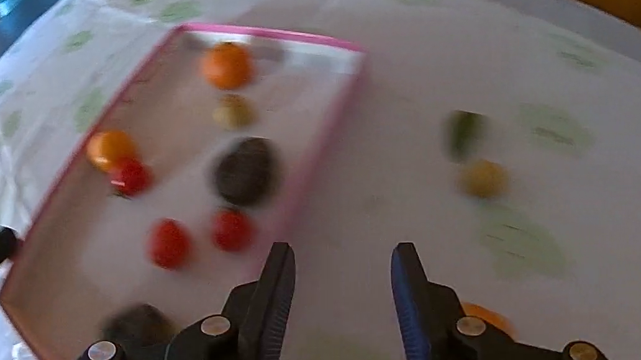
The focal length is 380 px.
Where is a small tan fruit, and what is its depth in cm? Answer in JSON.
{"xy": [482, 179], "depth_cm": 22.2}
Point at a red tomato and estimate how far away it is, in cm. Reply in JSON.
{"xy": [169, 238], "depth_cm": 20.8}
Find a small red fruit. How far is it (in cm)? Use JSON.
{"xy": [131, 176], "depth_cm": 24.0}
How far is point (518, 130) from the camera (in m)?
0.255
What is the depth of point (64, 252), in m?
0.233
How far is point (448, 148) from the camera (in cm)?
25.3
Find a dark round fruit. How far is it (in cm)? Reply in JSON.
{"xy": [245, 173], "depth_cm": 22.4}
